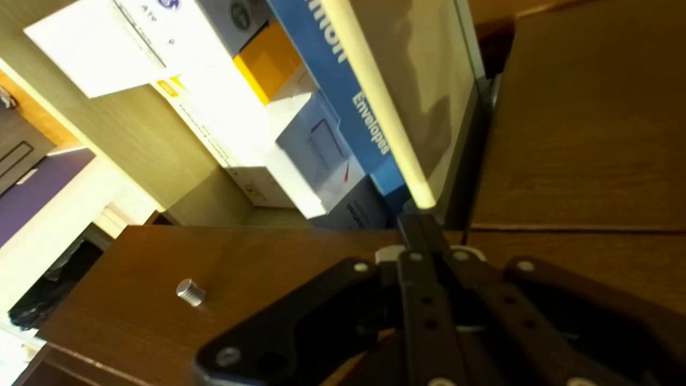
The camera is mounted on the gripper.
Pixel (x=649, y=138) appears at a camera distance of 19 cm.
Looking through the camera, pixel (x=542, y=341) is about 8 cm away.
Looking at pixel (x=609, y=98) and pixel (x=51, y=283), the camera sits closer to pixel (x=609, y=98).
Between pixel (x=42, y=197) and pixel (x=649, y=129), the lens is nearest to pixel (x=649, y=129).
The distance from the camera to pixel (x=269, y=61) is 29 cm.
